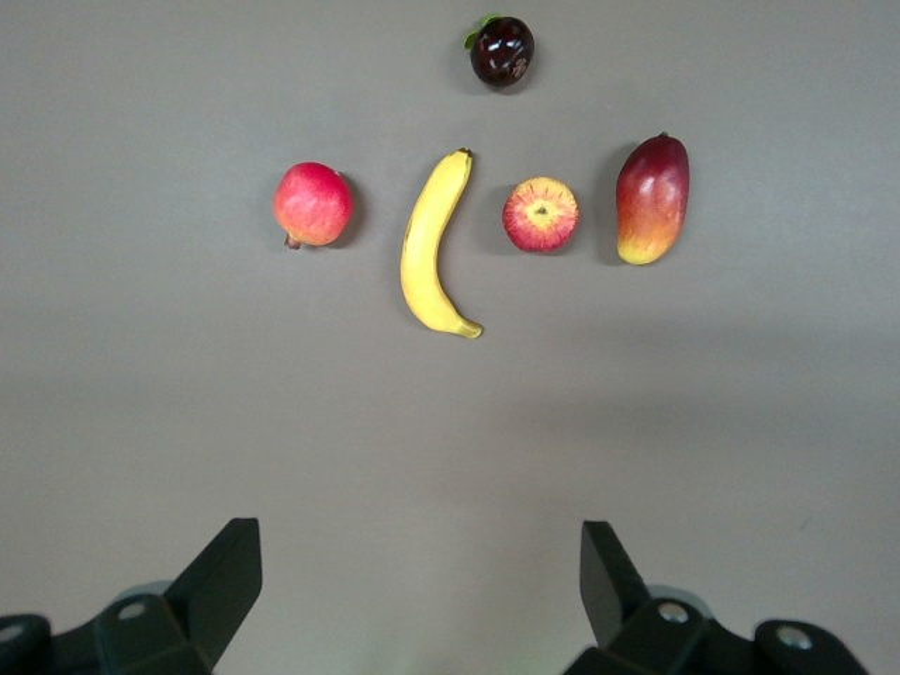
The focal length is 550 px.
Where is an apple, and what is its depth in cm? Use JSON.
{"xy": [542, 207], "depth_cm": 50.7}
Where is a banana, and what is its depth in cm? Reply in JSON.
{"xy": [429, 303], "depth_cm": 56.1}
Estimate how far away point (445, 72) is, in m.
0.551
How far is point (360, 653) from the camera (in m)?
0.673
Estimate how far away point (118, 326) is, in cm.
61.9
